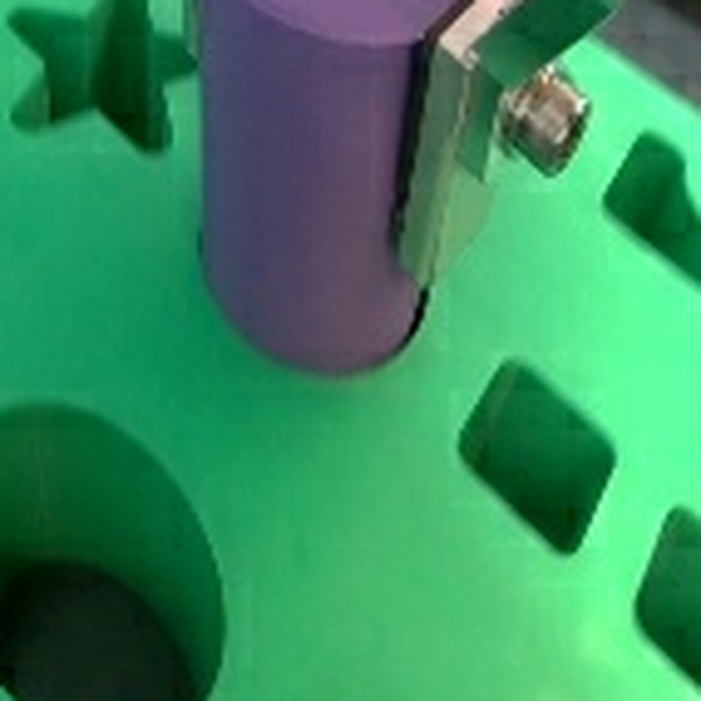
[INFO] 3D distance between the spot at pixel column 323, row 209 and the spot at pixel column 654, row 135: 5.5 inches.
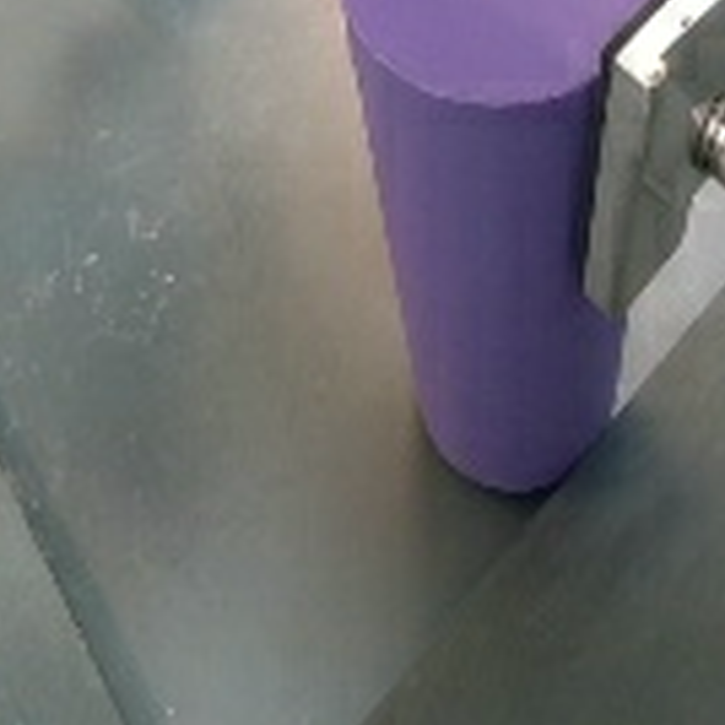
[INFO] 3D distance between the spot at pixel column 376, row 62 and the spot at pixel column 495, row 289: 1.4 inches.
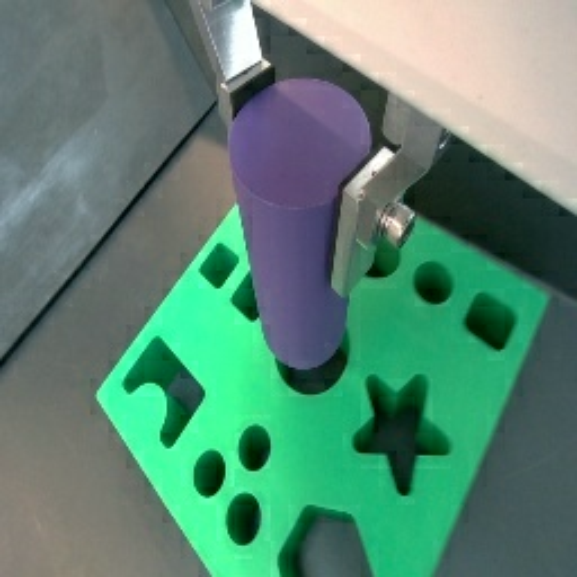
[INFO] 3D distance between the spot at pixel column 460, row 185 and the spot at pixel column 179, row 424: 10.4 inches.
